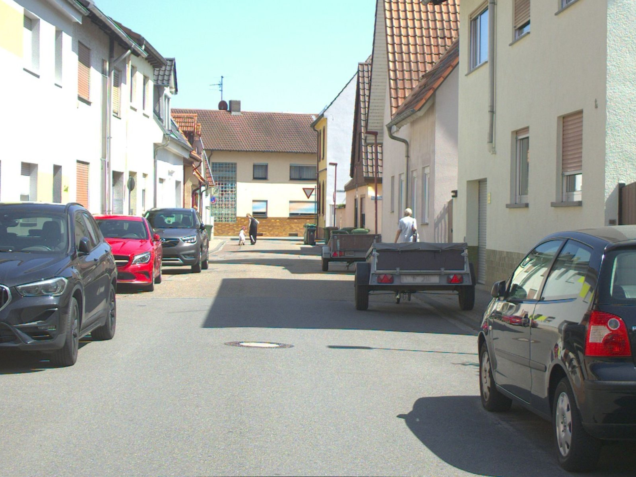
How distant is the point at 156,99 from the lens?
145 feet

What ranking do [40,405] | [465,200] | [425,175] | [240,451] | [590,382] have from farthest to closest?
[425,175]
[465,200]
[40,405]
[240,451]
[590,382]

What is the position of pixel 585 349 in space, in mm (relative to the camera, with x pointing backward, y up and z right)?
(-7979, -646, 1562)

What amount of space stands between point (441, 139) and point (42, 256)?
2210 centimetres

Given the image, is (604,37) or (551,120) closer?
(604,37)

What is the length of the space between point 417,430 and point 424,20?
32.3 m

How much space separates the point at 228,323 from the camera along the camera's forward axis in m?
18.2

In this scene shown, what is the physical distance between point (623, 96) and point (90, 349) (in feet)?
24.7

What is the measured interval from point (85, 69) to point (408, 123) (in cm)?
979

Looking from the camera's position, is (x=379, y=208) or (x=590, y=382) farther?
(x=379, y=208)

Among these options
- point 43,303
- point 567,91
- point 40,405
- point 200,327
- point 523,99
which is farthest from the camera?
point 523,99

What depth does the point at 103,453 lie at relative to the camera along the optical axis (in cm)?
863

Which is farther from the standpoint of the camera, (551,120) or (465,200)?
(465,200)

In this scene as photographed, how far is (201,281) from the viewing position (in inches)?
1137

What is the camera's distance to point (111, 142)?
118ft

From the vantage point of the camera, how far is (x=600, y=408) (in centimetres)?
784

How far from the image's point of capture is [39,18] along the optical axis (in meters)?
27.2

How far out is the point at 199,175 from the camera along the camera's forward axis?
6025 centimetres

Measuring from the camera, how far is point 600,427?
7.80m

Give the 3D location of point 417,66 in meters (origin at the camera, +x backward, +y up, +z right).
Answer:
(-39.72, 4.97, 2.88)

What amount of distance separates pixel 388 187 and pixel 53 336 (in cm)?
4129

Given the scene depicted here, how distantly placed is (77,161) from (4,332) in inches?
717

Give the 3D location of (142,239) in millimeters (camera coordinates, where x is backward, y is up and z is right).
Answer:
(-25814, -24, -3343)
